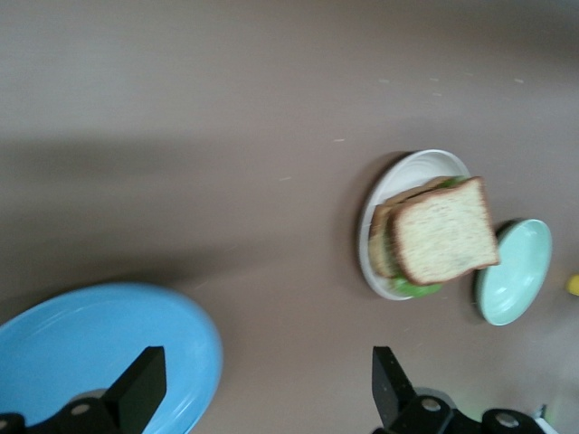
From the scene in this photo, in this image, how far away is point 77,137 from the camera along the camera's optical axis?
0.262m

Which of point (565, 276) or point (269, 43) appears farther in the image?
point (565, 276)

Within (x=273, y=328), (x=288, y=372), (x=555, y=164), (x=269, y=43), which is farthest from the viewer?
(x=555, y=164)

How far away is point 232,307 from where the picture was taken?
368mm

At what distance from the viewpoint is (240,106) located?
1.045 ft

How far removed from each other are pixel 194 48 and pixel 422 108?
0.928ft

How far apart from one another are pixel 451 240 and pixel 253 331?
0.258 meters

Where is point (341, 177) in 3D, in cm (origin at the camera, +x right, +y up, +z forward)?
(5.5, 4.9, 39.7)

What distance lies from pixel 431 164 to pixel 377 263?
0.150 meters

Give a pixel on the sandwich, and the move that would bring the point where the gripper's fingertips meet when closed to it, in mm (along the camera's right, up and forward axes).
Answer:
(443, 231), offset (191, 50, 254)

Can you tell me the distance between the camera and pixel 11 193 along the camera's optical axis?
0.250 meters

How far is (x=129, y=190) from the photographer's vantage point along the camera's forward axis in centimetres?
28.9

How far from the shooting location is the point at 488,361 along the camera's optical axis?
699mm

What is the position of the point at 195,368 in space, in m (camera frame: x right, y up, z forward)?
(-0.098, -0.149, 0.352)

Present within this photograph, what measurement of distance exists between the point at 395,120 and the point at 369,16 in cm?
11.6

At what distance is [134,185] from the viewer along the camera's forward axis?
29.0 cm

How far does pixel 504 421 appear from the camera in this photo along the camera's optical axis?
0.093 metres

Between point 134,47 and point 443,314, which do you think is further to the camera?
point 443,314
